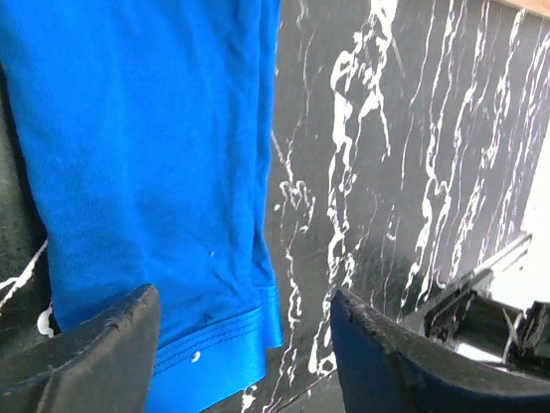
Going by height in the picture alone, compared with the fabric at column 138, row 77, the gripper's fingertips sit lower.
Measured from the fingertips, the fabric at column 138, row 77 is 79 mm away.
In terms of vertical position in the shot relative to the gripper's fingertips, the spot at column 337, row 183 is further up.
